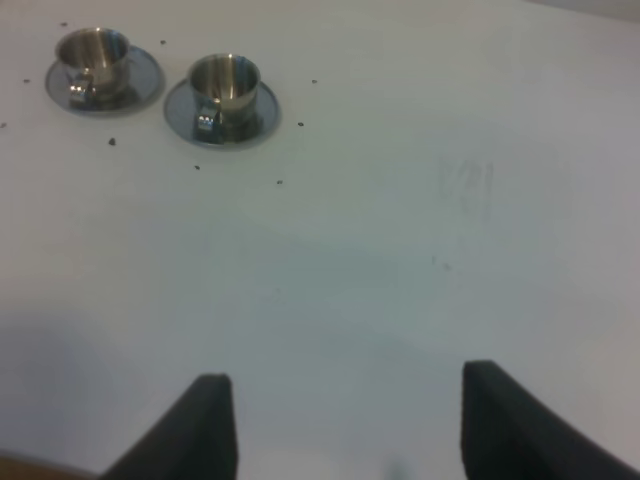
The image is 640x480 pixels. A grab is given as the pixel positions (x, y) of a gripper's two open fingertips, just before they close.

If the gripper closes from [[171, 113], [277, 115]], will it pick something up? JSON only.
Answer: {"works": true}

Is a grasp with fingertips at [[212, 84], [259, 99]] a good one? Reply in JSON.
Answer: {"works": false, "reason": "too_narrow"}

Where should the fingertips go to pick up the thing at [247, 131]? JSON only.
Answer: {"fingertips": [[174, 105], [273, 94]]}

